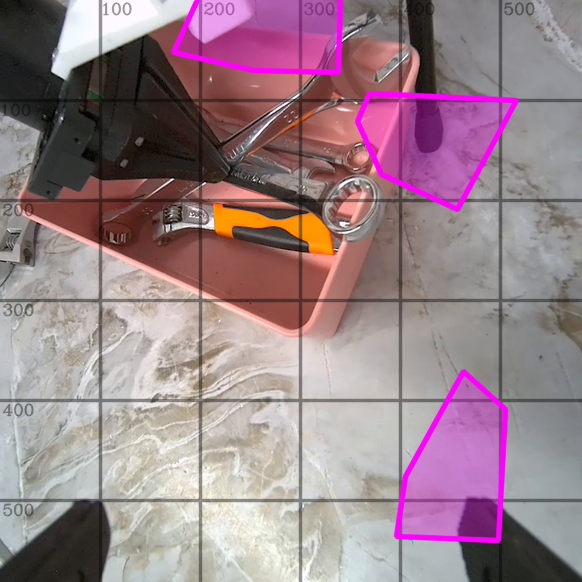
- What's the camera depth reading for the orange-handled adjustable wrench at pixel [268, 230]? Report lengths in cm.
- 27.3 centimeters
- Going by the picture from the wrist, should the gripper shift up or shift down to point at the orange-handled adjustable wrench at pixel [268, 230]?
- up
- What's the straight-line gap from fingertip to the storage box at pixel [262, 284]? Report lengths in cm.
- 19.7 centimeters
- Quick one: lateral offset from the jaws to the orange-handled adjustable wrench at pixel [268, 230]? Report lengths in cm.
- left: 1.6 centimeters
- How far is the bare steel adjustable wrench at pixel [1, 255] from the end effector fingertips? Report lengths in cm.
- 39.3 centimeters
